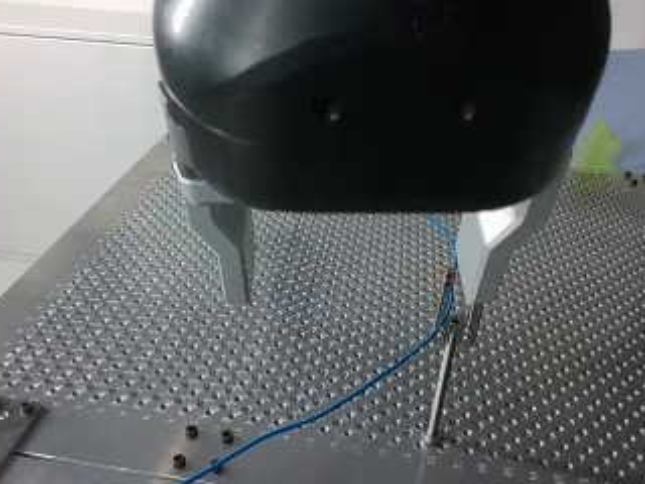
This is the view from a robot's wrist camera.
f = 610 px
> How far apart, point to point, are the spot at pixel (432, 406) and the spot at pixel (549, 341), in mm? No need to be exact.
170
> Farther one, the spot at pixel (87, 309) or the spot at pixel (432, 406)?
spot at pixel (87, 309)
> What distance separates the spot at pixel (549, 341) from the camera, in mm? No need to be exact.
634
> Would you say the spot at pixel (71, 101) lies more than 1000 millimeters from where the camera is? (Y/N)
Y
> need distance the spot at pixel (267, 343) to the spot at pixel (87, 309)
Report lengths in mm. No need to be exact.
195
> For this image, is the camera closer to the spot at pixel (267, 343) or not, when compared with the spot at pixel (25, 448)? (Y/N)
N
> Let me know the depth of the spot at pixel (256, 398). Report lengths in mm. No need to be exact.
540
> If I drew a straight line from the spot at pixel (25, 448) to the spot at pixel (256, 398), how long would it be, in mm? No need to be exact.
189
